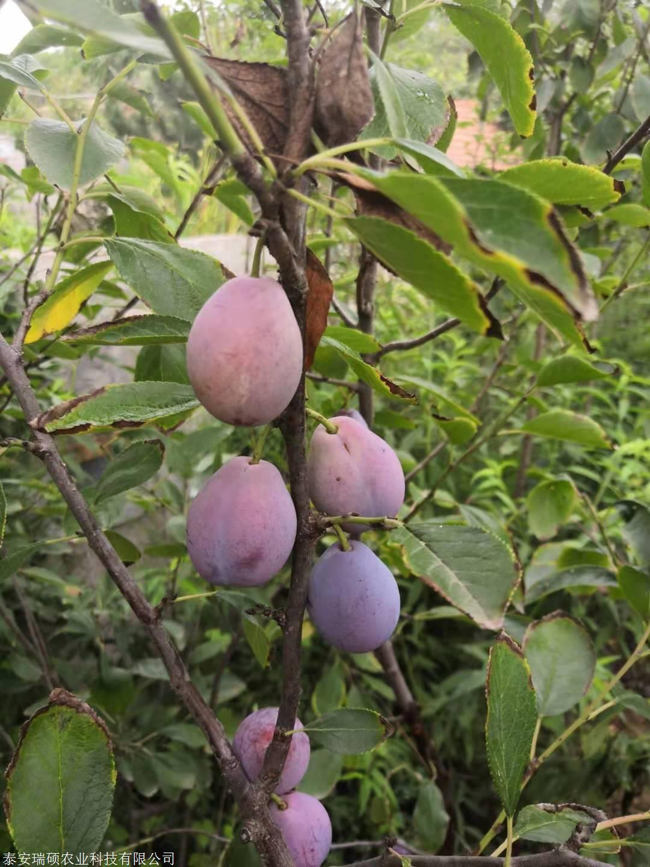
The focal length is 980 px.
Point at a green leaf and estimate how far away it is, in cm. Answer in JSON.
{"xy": [498, 241], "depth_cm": 27.5}
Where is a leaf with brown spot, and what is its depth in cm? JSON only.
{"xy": [118, 408], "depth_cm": 38.8}
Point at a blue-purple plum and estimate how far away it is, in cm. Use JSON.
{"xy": [246, 351], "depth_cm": 33.7}
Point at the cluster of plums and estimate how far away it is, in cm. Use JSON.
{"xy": [265, 515], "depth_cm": 40.6}
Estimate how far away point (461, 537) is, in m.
0.430
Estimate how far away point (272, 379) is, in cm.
34.3
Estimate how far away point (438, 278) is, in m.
0.296
